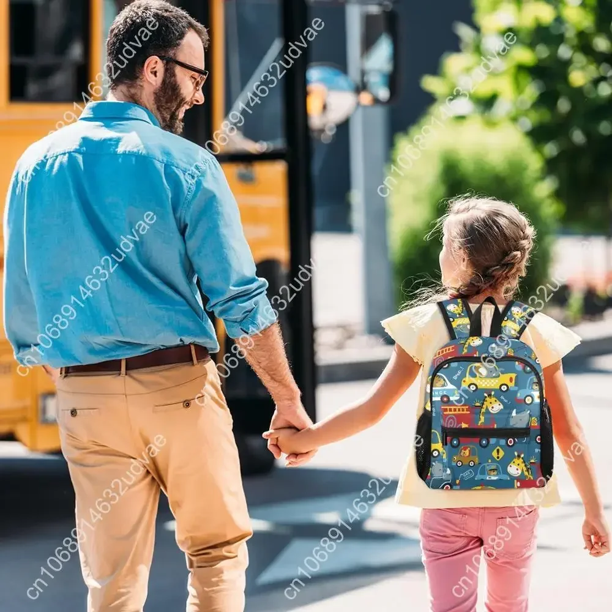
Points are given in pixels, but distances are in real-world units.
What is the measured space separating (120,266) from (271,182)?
9212 millimetres

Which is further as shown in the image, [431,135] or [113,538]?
[431,135]

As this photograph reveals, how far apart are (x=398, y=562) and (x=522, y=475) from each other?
4500 millimetres

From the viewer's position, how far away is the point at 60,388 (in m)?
5.82

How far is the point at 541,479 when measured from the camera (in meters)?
5.37

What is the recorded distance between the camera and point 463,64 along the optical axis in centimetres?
3269

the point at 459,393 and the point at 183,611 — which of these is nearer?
the point at 459,393

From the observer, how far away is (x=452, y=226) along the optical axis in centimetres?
554

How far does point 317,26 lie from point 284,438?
127 ft

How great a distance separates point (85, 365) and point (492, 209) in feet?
3.54

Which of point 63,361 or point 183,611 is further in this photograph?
point 183,611

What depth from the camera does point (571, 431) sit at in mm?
5672

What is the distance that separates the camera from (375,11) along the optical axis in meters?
14.0

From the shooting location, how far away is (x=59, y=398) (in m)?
5.90

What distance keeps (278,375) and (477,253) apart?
688 mm

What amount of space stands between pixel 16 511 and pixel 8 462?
282cm

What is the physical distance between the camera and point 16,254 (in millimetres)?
5871

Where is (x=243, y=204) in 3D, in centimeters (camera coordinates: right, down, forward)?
(-38, -62, 1414)

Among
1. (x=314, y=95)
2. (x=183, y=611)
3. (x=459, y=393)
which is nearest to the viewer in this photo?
(x=459, y=393)

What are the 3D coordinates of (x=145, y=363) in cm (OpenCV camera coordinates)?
(-39, 14, 566)

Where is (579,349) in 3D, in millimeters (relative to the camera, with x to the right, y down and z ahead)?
(3190, 510, 26906)

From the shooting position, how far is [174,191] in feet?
18.0

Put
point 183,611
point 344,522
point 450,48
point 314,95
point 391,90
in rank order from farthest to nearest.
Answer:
point 450,48 > point 314,95 > point 391,90 > point 344,522 > point 183,611
